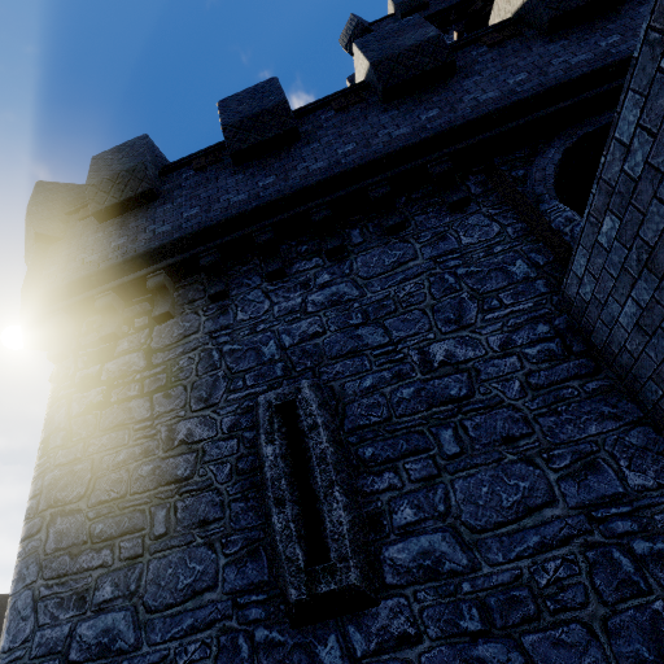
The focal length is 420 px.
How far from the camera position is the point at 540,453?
430cm

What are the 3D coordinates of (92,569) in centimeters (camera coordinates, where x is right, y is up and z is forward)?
(-284, -281, 462)

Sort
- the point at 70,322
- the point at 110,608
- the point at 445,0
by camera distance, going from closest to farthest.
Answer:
the point at 110,608, the point at 70,322, the point at 445,0

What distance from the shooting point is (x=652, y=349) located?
153 inches

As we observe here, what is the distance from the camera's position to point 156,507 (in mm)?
4893

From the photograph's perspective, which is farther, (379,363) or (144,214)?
(144,214)

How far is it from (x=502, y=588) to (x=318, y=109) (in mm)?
8368

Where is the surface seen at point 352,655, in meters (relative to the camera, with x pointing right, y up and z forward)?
(0.17, -2.92, 3.67)

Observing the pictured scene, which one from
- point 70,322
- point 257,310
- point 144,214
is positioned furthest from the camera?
point 144,214

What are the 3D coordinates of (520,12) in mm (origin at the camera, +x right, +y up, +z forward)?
(3486, 5968, 8241)

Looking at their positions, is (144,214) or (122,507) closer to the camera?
(122,507)

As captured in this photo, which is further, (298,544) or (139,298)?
(139,298)

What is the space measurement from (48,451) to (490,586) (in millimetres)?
5992

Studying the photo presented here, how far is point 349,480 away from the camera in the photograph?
449cm

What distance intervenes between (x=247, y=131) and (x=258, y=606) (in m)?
7.63

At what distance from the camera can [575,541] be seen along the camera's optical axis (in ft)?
12.5

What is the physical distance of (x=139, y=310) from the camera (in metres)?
7.06

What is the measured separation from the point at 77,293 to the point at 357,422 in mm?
5638

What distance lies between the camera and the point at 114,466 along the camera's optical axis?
5369 millimetres

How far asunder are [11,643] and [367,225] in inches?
285

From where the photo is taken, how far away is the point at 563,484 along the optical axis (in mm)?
4101

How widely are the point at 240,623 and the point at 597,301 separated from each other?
191 inches

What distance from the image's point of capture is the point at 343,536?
4.03m
